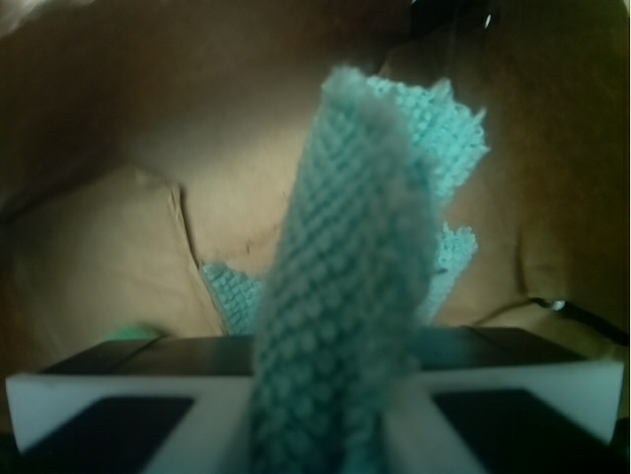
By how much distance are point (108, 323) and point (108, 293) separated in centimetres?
1.5

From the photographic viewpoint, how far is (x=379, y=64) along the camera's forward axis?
167mm

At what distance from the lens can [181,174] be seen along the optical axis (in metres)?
0.163

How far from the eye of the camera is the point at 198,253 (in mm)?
162

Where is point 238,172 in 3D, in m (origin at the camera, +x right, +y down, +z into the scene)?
(-0.031, -0.035, 0.166)

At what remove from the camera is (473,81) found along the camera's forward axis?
0.517 feet

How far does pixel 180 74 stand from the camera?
14.8cm

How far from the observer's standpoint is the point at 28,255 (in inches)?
6.19

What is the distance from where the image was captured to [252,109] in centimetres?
16.6

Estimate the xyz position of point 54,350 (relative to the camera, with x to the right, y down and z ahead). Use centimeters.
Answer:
(-12.5, 5.6, 15.6)

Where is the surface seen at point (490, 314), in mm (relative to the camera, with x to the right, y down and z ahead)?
(101, 39, 167)

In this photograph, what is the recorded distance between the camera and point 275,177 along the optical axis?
0.166 meters

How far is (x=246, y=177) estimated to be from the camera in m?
0.166

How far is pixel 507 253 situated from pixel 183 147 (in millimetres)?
178

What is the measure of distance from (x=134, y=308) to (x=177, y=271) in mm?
29

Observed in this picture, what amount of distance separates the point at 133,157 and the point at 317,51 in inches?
4.24

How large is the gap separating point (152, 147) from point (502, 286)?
0.195m

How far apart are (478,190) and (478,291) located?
0.054 meters
